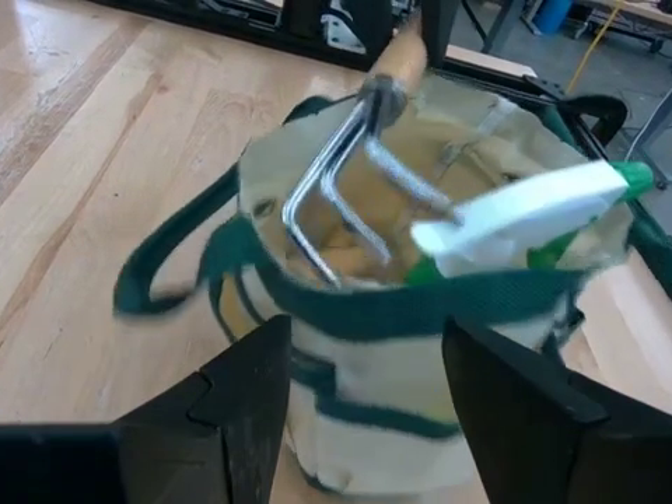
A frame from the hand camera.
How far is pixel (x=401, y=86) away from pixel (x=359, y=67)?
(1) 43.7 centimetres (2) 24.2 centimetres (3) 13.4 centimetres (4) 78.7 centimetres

(1)

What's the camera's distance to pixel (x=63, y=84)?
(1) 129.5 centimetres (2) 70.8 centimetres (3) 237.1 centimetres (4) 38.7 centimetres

(4)

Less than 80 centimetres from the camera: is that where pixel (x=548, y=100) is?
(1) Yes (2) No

(1)

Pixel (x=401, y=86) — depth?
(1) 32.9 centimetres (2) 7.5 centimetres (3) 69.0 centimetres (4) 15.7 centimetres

(4)

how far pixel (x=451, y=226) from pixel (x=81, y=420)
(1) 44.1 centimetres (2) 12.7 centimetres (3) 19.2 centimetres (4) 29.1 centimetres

(3)

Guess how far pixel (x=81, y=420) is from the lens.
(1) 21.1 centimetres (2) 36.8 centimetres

(1)

